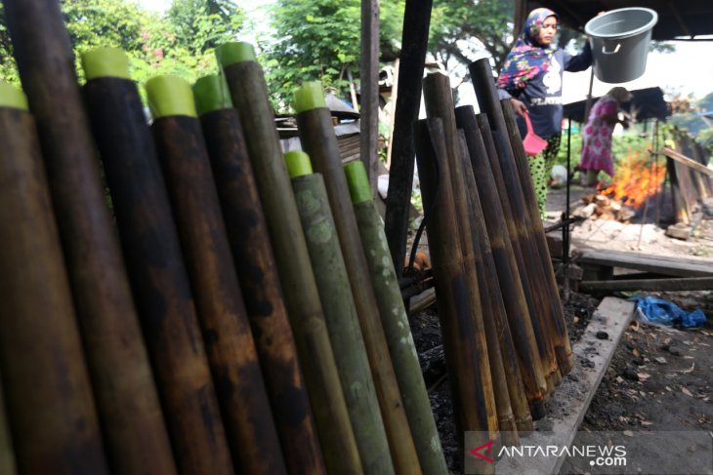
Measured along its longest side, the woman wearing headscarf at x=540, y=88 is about 1.4 m.
